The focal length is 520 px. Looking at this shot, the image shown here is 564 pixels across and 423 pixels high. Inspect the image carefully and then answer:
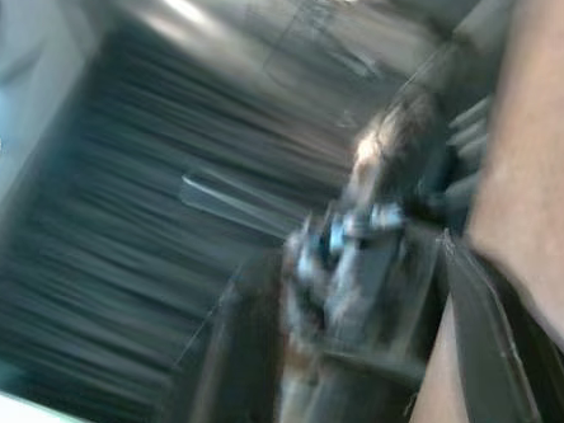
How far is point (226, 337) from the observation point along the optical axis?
0.078 meters

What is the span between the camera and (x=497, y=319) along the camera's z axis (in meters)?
0.077

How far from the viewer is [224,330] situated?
0.079 metres

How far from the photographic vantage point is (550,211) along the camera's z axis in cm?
40.8

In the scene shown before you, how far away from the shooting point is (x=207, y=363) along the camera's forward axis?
0.074m

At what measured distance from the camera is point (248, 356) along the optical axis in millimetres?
77
